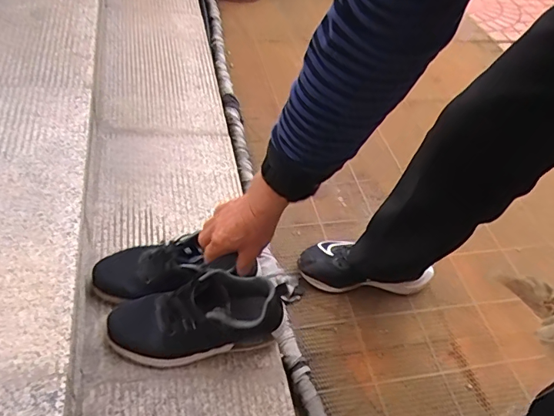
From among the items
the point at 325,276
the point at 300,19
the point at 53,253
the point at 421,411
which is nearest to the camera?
the point at 53,253

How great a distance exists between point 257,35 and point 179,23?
35.3 centimetres

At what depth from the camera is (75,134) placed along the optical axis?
793 millimetres

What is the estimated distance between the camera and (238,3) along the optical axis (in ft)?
5.417

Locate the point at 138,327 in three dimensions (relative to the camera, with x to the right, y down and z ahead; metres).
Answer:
(-0.202, 0.175, 0.655)

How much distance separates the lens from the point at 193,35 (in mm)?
1308

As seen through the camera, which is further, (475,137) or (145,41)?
(145,41)

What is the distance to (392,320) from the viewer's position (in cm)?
93.5

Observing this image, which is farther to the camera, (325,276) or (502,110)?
(325,276)

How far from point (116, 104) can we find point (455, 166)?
29.77 inches

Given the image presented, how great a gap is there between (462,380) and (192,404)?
52.1 centimetres

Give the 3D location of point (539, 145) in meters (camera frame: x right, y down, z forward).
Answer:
(0.346, -0.082, 0.627)

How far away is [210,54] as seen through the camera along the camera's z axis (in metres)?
1.293

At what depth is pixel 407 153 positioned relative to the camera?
1167 mm

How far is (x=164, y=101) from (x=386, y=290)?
67.0cm

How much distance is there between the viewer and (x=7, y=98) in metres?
0.843

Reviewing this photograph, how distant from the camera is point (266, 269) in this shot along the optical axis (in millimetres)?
930

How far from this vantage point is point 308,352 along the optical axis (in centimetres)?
87.1

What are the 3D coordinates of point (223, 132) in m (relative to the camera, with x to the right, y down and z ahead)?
(-0.126, -0.177, 1.064)

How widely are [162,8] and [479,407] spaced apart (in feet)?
4.324

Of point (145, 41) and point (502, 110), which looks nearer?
point (502, 110)

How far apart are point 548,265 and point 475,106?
0.616 meters

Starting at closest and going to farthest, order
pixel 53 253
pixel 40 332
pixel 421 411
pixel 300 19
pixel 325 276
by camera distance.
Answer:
pixel 40 332, pixel 53 253, pixel 421 411, pixel 325 276, pixel 300 19
